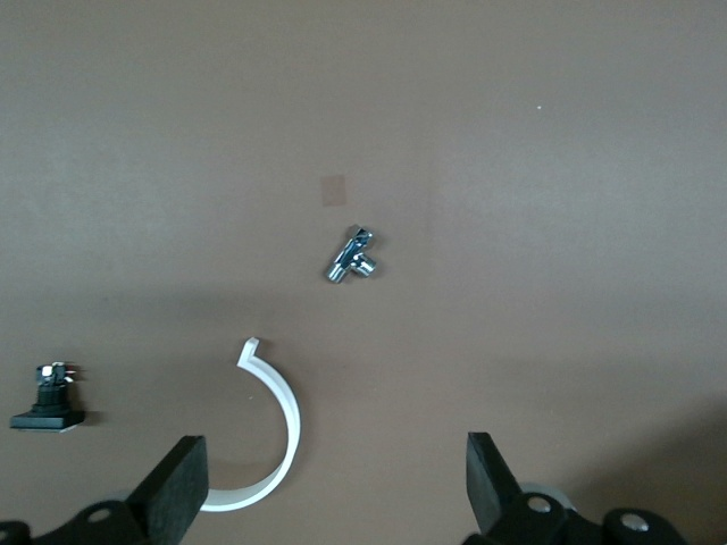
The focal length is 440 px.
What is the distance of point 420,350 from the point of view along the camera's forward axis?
441mm

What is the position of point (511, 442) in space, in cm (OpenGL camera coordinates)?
(14.8, -16.9, -45.0)

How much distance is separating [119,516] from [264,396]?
34.9cm

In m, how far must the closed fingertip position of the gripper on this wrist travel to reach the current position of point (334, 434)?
0.300

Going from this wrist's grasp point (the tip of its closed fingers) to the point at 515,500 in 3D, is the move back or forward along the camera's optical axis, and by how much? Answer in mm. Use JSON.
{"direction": "back", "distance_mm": 55}

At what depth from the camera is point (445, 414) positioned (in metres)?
0.447

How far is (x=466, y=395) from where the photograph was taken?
0.445 m

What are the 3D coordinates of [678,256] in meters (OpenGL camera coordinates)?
(0.312, 0.021, -0.436)

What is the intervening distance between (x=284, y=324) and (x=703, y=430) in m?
0.444

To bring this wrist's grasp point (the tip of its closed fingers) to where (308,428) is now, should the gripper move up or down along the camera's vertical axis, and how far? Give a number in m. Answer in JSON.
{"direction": "down", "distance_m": 0.091}

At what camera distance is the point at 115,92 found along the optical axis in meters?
0.419

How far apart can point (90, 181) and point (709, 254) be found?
0.616 meters

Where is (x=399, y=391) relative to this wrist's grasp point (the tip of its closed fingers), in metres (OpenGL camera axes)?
(0.043, -0.053, -0.280)

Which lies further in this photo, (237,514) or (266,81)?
(237,514)

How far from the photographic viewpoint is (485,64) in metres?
0.420

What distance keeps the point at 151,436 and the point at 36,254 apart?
0.700ft

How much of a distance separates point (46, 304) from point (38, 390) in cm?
8.2

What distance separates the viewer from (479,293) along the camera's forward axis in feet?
1.435

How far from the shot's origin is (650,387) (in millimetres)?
446

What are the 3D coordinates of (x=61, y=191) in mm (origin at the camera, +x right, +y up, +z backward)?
(-298, 84, -426)

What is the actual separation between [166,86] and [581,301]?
17.98 inches

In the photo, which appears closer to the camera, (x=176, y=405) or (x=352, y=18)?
(x=352, y=18)

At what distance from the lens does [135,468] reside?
44.7 centimetres

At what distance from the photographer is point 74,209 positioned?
0.427m

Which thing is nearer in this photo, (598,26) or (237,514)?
(598,26)
